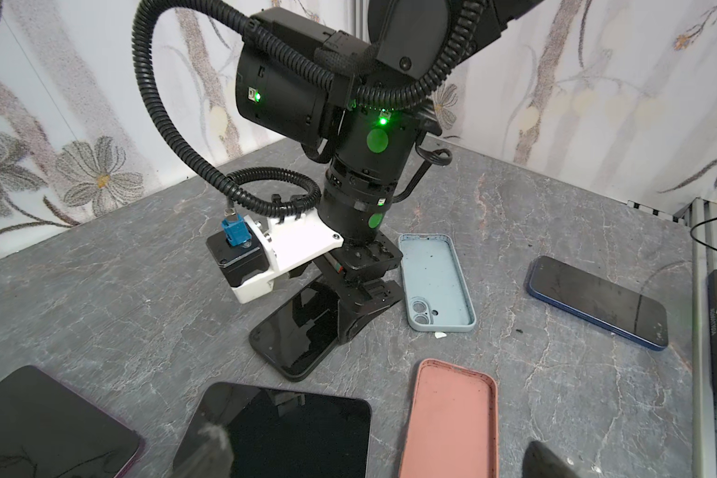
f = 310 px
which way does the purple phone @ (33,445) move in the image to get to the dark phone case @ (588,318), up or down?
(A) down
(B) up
(B) up
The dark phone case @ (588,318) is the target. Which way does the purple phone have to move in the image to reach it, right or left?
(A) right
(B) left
(A) right
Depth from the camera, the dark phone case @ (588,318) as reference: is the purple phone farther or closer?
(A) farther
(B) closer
(B) closer
